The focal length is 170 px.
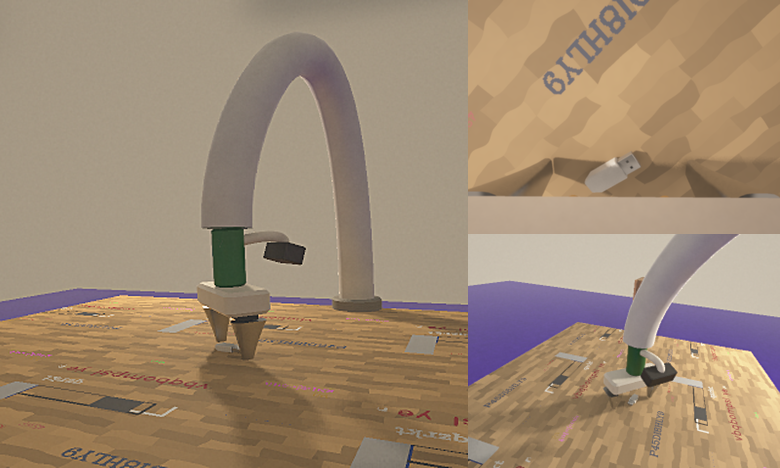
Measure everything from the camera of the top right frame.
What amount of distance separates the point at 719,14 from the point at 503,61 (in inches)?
5.02

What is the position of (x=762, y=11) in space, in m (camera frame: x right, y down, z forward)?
(0.078, -0.059, 0.096)

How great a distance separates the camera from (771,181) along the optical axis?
12.8 cm

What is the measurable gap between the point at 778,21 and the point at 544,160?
16.3cm

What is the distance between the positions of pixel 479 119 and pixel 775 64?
0.620 ft

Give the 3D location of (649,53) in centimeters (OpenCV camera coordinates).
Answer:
(1.5, -3.7, 10.1)

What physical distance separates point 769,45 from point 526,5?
0.460 feet

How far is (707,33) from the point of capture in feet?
0.32

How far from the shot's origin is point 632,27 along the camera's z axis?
9.7 centimetres

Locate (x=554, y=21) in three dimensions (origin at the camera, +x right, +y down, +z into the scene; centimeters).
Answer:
(-3.9, -5.3, 9.5)

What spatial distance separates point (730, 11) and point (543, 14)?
104mm

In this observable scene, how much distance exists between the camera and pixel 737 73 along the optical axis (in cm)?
10.5

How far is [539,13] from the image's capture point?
0.308 feet

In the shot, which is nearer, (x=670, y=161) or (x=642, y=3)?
(x=642, y=3)

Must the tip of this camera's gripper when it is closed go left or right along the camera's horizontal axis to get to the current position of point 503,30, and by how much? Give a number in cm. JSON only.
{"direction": "left", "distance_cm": 6.5}

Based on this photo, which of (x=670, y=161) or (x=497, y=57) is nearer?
(x=497, y=57)

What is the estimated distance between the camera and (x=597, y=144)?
11.7 cm

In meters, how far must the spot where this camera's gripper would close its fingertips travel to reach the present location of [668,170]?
0.04

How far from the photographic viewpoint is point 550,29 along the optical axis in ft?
0.32

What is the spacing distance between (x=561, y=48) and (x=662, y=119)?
7.5 cm

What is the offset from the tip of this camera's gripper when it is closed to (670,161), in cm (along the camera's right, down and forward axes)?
(3.6, -0.4, 0.2)

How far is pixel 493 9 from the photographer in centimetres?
9.3

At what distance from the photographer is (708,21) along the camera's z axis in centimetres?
9.6
